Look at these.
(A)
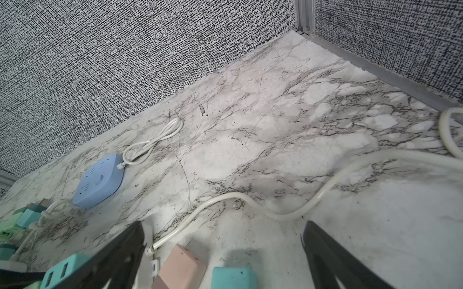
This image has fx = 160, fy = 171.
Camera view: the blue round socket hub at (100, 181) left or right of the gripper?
Left
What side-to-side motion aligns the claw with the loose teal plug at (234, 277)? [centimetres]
Right: 0.7 centimetres
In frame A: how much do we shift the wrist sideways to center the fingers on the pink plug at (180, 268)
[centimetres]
Left: 5.0 centimetres
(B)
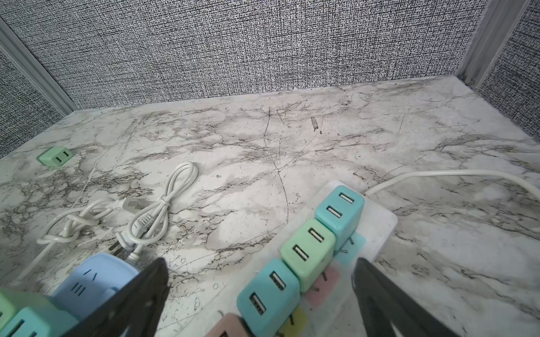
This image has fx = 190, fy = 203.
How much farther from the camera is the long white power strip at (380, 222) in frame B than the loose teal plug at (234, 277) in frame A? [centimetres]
3.9 centimetres
